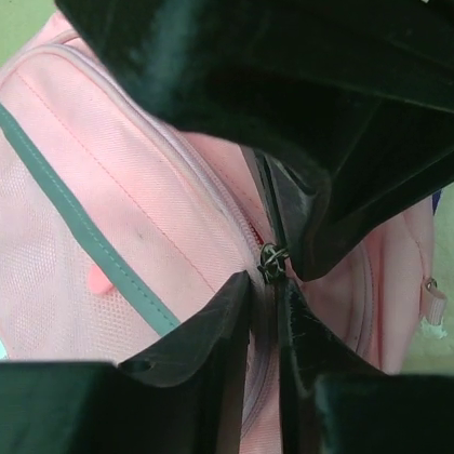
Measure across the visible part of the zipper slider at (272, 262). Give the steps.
True size ≈ 1.3 cm
Edges: (271, 284), (273, 244)
Size in the image = √((273 - 271)² + (284 - 244)²) = 40 px
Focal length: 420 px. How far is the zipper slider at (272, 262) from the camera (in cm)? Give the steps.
Depth = focal length × true size / size in the image = 420 × 1.3 / 40 = 13.7 cm
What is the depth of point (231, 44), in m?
0.04
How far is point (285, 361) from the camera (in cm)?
7.9
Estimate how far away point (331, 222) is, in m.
0.11
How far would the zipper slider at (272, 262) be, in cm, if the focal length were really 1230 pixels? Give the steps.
Depth = focal length × true size / size in the image = 1230 × 1.3 / 40 = 40.0 cm
